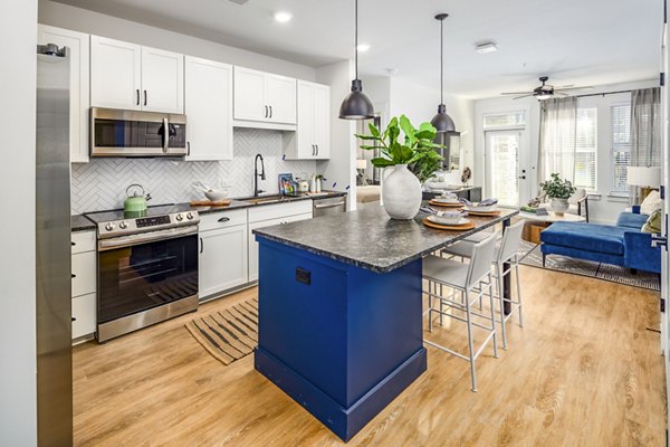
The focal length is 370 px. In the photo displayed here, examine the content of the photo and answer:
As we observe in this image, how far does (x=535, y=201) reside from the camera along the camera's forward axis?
21.5 ft

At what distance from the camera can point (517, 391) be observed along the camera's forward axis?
7.41 ft

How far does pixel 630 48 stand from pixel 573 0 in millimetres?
2219

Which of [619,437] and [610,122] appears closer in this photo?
[619,437]

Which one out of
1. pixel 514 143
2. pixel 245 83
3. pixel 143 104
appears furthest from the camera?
pixel 514 143

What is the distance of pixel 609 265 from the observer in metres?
4.82

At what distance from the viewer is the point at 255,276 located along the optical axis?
162 inches

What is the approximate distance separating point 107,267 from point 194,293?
0.82 metres

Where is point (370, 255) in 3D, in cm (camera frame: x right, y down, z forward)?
(16, 15, 174)

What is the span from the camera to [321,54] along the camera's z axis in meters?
4.72

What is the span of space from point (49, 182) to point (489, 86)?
24.4 ft

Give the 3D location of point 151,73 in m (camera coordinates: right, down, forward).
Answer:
(-1.64, -1.34, 3.33)

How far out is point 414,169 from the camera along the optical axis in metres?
2.81

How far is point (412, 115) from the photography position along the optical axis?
684cm

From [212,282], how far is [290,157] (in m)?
1.94

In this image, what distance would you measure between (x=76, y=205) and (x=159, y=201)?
2.38 feet

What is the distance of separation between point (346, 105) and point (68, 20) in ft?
8.34

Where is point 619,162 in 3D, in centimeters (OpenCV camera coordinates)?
(549, -118, 720)

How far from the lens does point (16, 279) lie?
4.05 ft

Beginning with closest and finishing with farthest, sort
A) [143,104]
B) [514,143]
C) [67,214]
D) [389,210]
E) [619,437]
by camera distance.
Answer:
[67,214], [619,437], [389,210], [143,104], [514,143]

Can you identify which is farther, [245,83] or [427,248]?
[245,83]

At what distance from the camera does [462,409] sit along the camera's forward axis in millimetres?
2107

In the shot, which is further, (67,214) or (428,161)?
(428,161)
